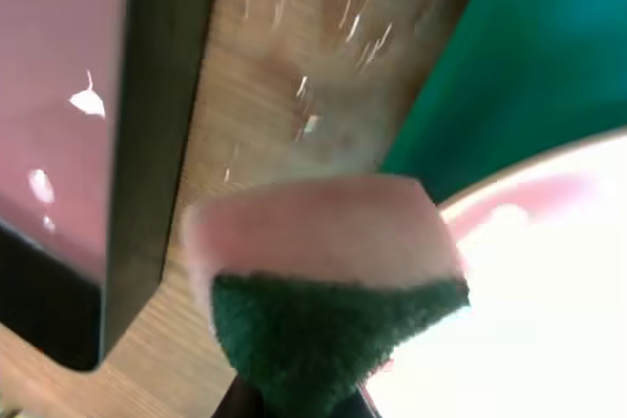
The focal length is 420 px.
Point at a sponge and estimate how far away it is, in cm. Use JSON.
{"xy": [326, 274], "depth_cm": 7.4}
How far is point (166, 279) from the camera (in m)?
0.190
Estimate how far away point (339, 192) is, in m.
0.085
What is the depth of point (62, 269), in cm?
20.8
